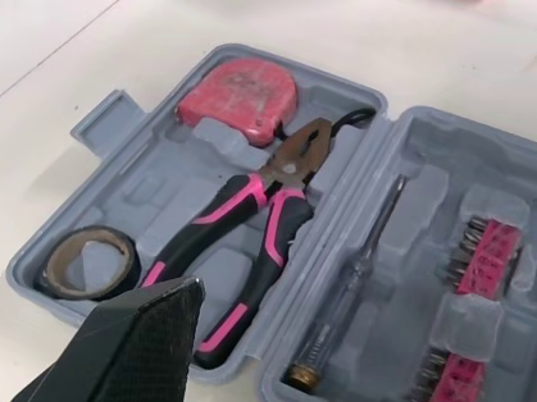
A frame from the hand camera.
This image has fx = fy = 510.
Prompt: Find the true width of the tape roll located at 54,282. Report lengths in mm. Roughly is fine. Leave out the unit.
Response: 44

